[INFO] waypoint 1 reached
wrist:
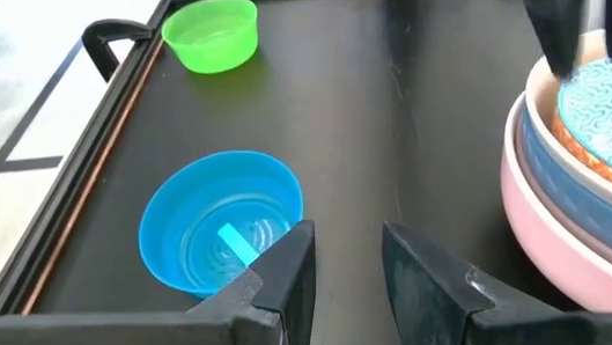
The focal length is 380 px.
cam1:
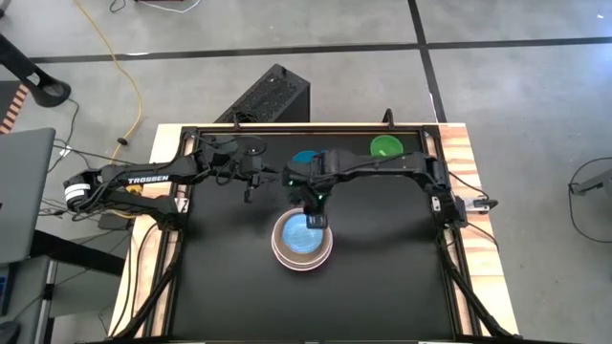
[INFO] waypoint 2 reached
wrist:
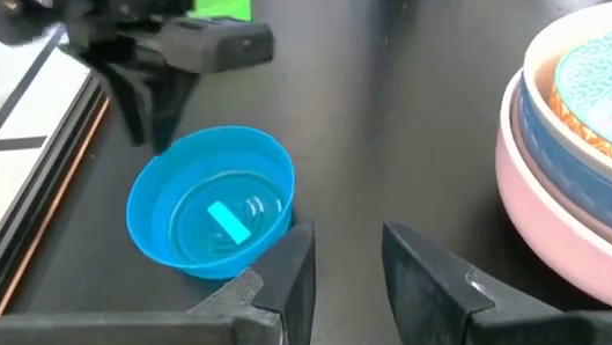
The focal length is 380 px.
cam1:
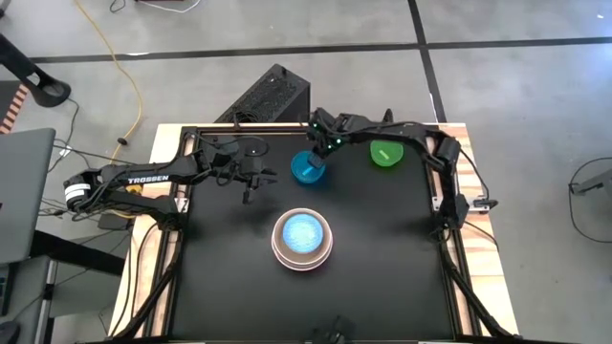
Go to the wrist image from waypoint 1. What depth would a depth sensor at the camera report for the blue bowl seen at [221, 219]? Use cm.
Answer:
30.6 cm
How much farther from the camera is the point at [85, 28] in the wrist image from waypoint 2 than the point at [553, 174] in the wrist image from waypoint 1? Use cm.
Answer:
2.7 cm
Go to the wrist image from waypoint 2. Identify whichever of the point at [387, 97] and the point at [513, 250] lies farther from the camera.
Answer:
the point at [387, 97]
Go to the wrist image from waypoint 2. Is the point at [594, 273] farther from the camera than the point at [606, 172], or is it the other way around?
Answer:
the point at [594, 273]
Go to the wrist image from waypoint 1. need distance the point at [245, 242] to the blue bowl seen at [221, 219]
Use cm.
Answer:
3.3 cm
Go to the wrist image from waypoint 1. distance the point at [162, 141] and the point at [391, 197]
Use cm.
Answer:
23.8 cm
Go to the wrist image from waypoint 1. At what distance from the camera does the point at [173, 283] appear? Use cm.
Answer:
24.1 cm
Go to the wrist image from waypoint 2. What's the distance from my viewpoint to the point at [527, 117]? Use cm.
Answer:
18.7 cm
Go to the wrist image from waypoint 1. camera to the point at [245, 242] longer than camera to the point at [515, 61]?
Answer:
no
